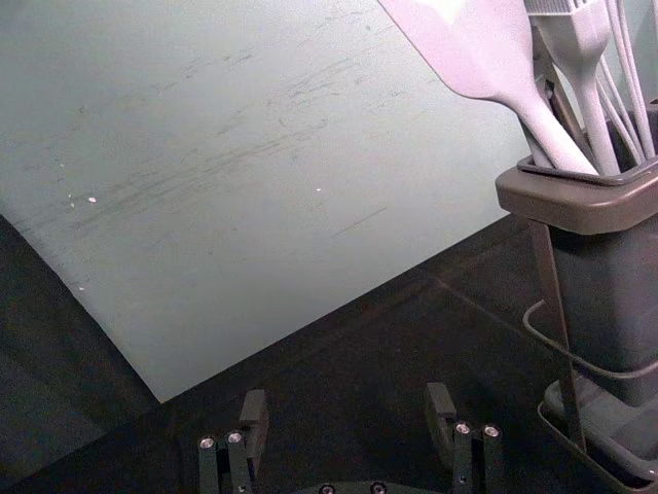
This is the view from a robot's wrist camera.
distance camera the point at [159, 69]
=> Looking through the camera, the point at [159, 69] is about 22.3 in away.
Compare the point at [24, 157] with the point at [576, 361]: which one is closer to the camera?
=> Between the point at [24, 157] and the point at [576, 361], the lens is nearest to the point at [576, 361].
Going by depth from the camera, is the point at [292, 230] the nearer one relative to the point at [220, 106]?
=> no
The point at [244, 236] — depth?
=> Relative to the camera, the point at [244, 236] sits at a depth of 26.8 in.
